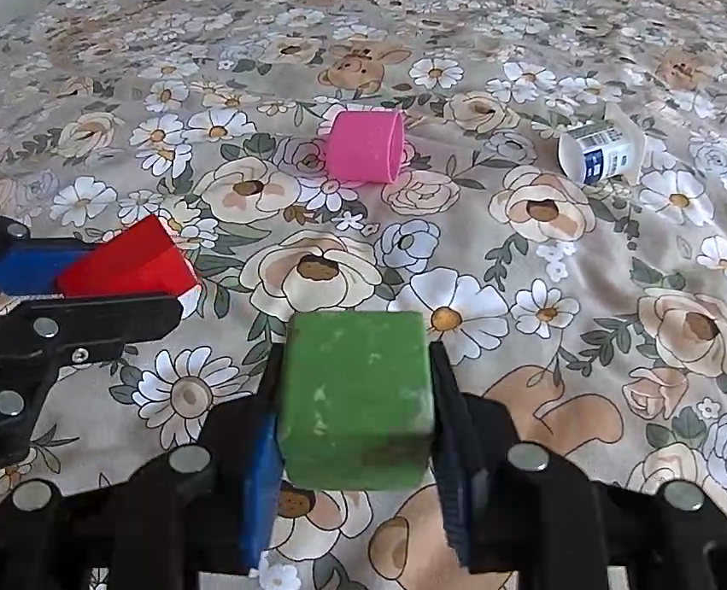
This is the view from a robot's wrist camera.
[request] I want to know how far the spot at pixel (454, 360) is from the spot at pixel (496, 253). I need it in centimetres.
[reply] 10.0 cm.
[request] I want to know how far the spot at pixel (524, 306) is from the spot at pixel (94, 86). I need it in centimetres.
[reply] 59.2 cm.
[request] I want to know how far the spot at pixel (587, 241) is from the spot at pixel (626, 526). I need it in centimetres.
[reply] 36.0 cm.
